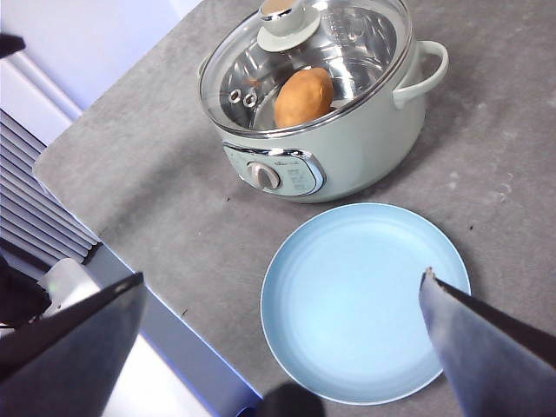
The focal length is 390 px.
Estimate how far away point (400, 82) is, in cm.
37.4
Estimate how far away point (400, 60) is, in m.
0.370
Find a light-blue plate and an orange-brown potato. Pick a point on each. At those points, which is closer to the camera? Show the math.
Light-blue plate: at (344, 327), depth ≈ 38.3 cm
Orange-brown potato: at (304, 100), depth ≈ 44.3 cm
Compare the depths: 38.3 < 44.3
Closer: light-blue plate
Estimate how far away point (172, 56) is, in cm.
82.4
